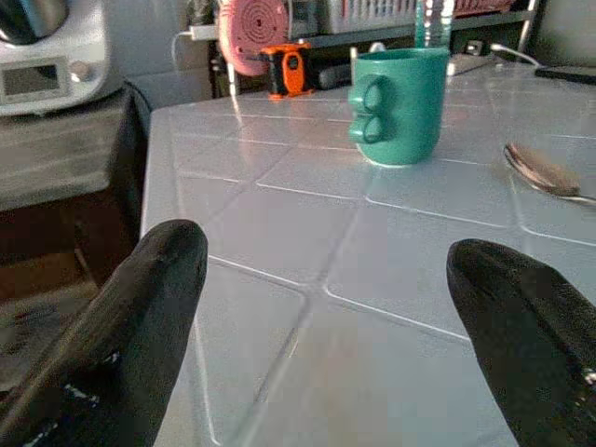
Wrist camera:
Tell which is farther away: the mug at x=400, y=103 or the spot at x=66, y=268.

The spot at x=66, y=268.

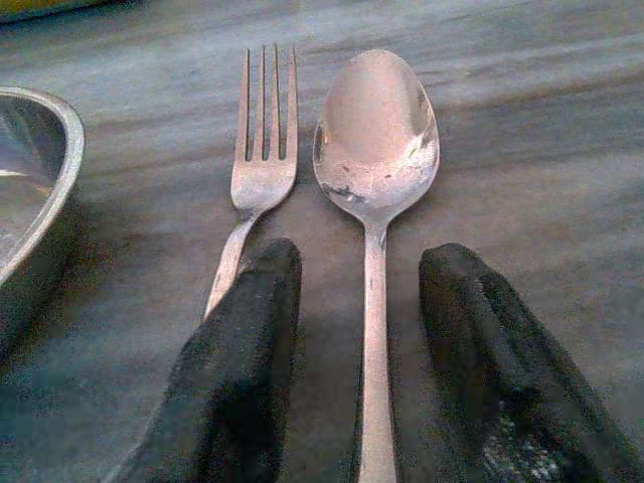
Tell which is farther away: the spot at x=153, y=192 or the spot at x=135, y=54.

The spot at x=135, y=54.

